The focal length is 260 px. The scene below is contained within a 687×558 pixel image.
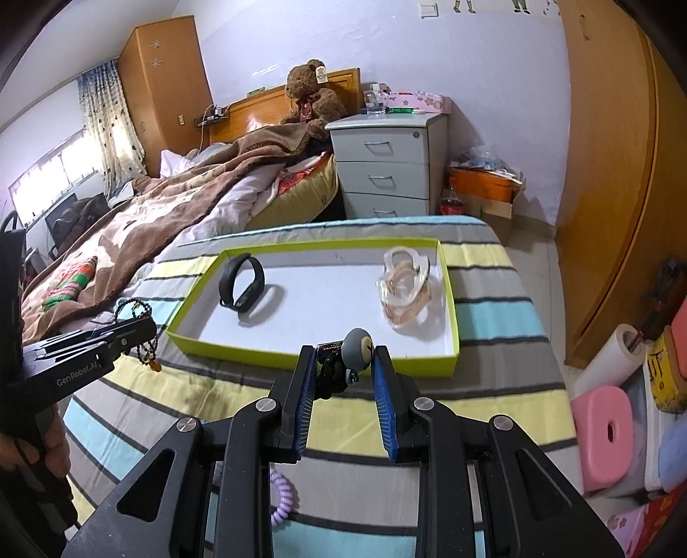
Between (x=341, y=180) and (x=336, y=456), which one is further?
(x=341, y=180)

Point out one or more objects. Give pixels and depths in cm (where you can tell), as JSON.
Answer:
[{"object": "grey-ball charm", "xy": [357, 343], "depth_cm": 11.3}, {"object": "black band", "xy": [241, 283]}, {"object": "clear bangles", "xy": [404, 283]}]

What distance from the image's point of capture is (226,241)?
16.83 inches

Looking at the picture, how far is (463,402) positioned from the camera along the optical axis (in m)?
0.172

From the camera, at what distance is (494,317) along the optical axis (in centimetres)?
22.3

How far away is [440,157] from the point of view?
3.178ft

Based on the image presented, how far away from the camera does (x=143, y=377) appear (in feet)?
0.754

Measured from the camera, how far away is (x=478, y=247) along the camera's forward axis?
0.995 ft

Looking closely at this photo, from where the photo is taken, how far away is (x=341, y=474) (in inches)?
5.91

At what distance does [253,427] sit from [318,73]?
1.325 m

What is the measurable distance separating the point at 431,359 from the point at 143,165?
9.822 ft

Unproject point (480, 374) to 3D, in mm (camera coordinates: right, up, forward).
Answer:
(112, -70, 186)

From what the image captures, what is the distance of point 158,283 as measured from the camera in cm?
37.4

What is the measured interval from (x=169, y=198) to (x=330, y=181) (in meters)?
0.817

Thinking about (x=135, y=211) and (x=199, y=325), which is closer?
(x=199, y=325)

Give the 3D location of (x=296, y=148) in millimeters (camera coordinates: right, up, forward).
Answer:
(-198, 604, 1020)

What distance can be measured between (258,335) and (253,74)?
1.996 m

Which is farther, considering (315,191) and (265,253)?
(315,191)
